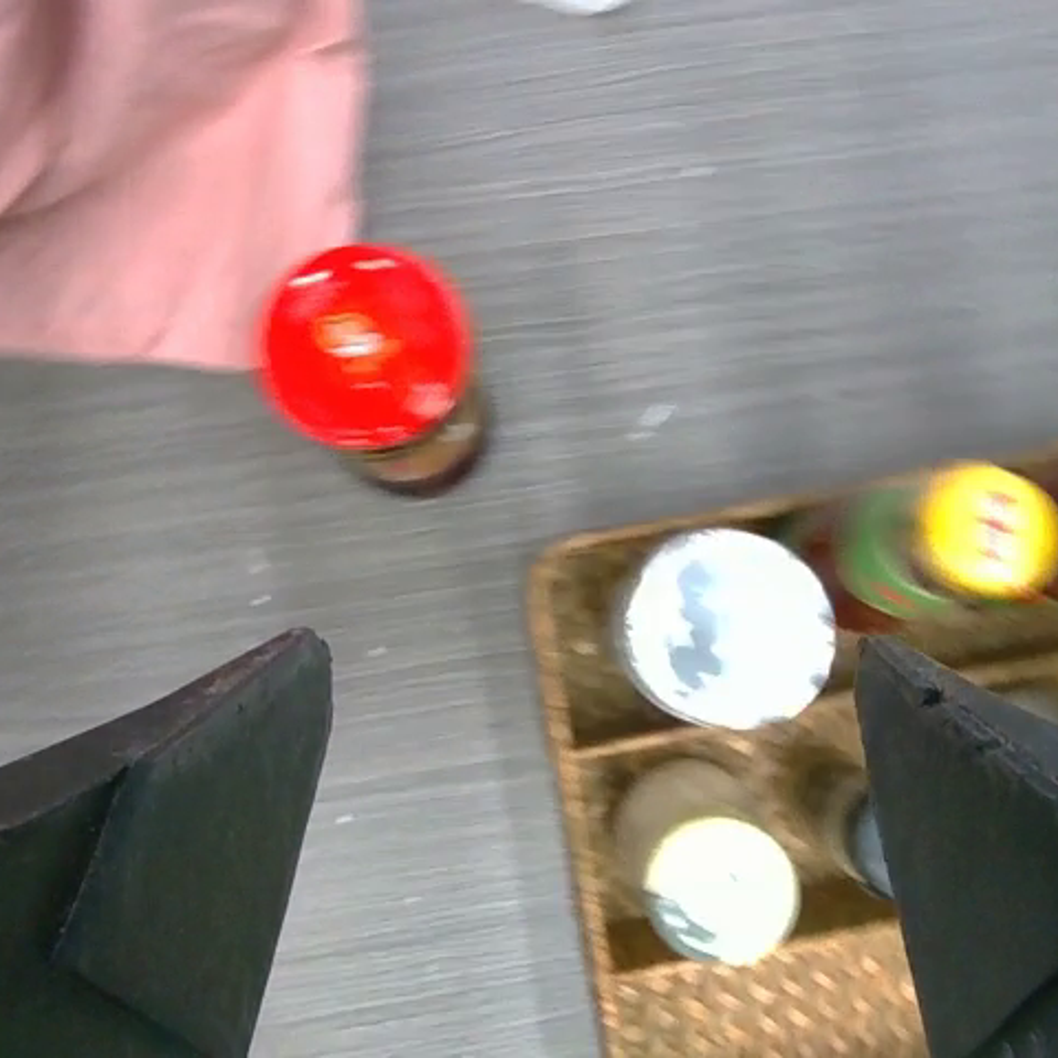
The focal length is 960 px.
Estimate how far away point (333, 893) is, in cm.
41.0
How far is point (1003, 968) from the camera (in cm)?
9.3
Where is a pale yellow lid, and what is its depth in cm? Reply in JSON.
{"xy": [992, 530], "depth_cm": 24.3}
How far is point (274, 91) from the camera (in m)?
0.39
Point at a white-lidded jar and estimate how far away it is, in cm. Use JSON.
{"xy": [726, 611], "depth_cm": 27.8}
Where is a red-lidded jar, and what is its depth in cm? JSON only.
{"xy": [369, 340], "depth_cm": 29.6}
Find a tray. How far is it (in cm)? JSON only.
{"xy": [823, 1001], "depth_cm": 41.4}
